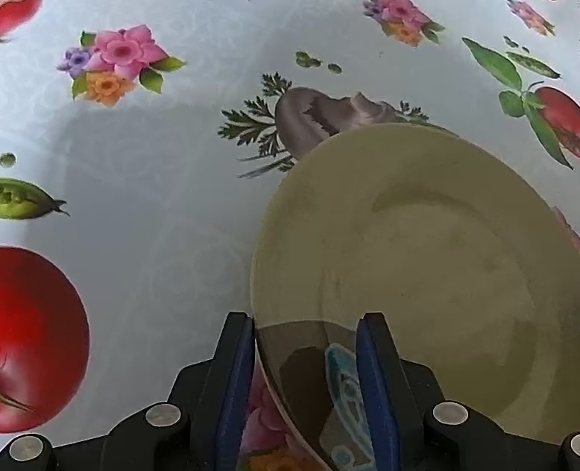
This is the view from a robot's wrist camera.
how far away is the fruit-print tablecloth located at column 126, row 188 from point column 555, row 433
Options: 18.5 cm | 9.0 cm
18.5 cm
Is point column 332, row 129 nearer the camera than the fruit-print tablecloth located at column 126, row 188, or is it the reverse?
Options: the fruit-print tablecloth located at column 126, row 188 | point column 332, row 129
the fruit-print tablecloth located at column 126, row 188
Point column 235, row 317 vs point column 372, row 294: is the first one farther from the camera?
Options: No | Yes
No
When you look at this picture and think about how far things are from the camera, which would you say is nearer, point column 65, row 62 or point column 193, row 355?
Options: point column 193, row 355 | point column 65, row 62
point column 193, row 355
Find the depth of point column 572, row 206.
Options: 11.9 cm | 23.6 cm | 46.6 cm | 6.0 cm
23.6 cm
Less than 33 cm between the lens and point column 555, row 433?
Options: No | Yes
Yes
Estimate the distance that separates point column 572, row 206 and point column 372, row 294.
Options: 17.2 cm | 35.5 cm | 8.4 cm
17.2 cm
